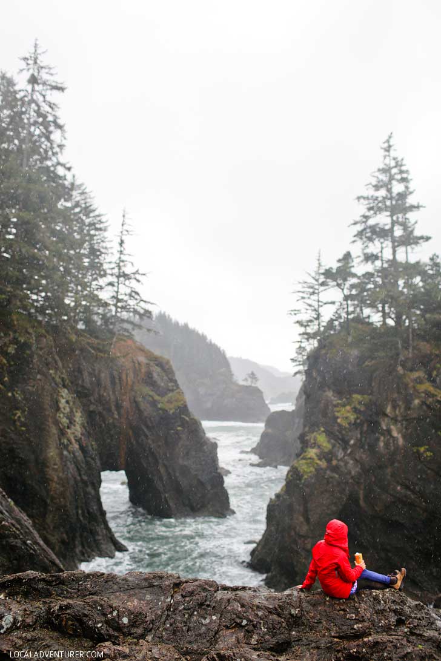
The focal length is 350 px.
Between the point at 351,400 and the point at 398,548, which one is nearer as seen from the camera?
the point at 398,548

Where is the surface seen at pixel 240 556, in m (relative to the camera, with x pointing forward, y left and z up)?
(19.11, -1.09, -12.52)

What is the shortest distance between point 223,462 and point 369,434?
31.5m

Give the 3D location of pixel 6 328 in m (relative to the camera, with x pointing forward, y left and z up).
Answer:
(15.05, 9.33, 0.09)

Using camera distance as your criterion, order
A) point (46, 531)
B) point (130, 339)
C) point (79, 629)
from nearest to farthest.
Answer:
point (79, 629) < point (46, 531) < point (130, 339)

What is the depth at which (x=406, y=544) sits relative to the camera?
47.9 ft

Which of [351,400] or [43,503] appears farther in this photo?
[351,400]

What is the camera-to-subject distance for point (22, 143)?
20.3 m

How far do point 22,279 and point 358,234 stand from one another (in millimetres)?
23604

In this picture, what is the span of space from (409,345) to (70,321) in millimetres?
19589

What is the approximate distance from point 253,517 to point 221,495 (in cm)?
283

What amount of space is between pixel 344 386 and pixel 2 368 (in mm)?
18506

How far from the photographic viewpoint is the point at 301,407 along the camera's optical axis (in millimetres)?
47062

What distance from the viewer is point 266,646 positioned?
4.85m

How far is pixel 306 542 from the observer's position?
15844 mm

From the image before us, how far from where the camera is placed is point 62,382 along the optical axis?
57.9ft

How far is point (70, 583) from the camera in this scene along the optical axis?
5875 millimetres

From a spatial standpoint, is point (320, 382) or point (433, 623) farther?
point (320, 382)

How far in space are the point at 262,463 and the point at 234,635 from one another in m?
41.3

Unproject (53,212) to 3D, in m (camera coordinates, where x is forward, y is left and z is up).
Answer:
(18.62, 9.00, 6.35)

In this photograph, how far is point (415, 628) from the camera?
5.09 metres

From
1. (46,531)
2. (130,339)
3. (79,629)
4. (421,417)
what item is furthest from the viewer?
(130,339)

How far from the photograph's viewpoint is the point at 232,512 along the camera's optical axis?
2642 centimetres
